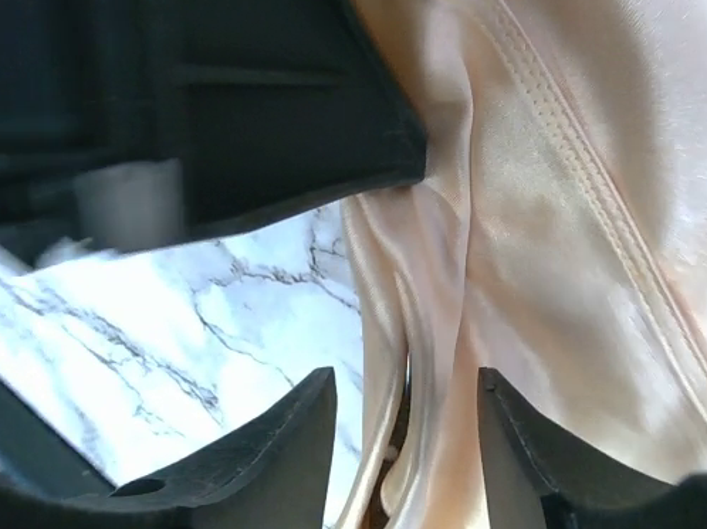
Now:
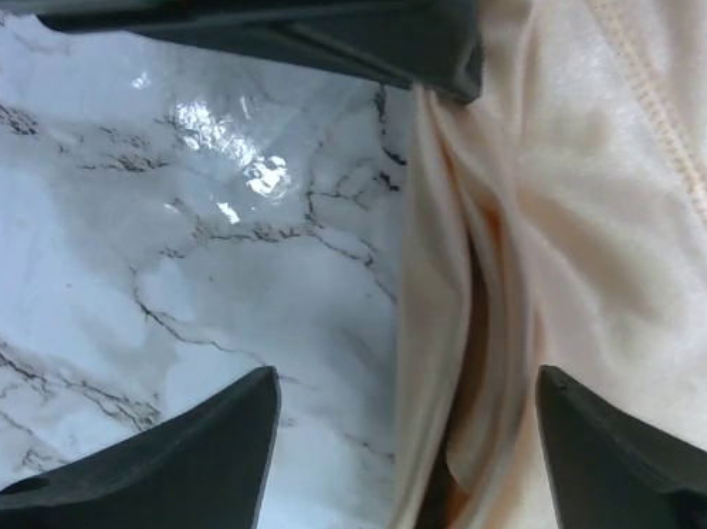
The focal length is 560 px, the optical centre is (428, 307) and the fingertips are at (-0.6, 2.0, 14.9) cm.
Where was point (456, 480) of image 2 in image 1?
[383, 505]
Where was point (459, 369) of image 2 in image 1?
[397, 405]
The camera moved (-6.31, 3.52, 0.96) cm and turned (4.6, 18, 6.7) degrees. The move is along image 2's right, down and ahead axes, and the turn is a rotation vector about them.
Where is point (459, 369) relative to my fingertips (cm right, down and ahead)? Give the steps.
In image 1: (397, 405)
Lens distortion: small
Corrected for the turn = (397, 405) rotated by (-4.6, -18, -6.7) degrees = (225, 475)
Disparity in x = 225 − 459 = -234 px
Pixels from centre = 225 − 428 = -203 px
Depth = (focal length × move right − pixels from centre × move ahead) / disparity = (560 × (-6.31) − (-203) × 0.96) / (-234) = (-3533.6 − (-194.88)) / (-234) = -3338.72 / (-234) = 14.3 cm
Right of the camera = (x − centre x) × depth / focal length = (459 − 428) × 14.3 / 560 = 0.8 cm
Down from the camera = (y − centre y) × depth / focal length = (369 − 307) × 14.3 / 560 = 1.6 cm
From the fingertips = (right, down, depth) − fingertips = (0.8, 1.6, 14.3) − (-0.6, 2.0, 14.9) = (1.4, -0.4, -0.6) cm
Would closing now pinch that exact spot? yes
